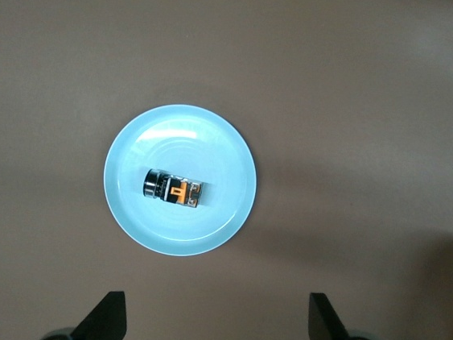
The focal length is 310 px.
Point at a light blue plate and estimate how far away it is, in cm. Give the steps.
Location: (184, 140)
Edge pixels: (104, 180), (256, 180)
Span in the image = 256 - 104 = 152 px
True span ~ 18.7 cm
Distance from the camera = focal length * true span / span in the image = 310 * 18.7 / 152 = 38.1 cm
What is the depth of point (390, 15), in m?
0.375
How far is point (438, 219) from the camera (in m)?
0.414
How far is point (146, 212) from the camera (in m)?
0.400
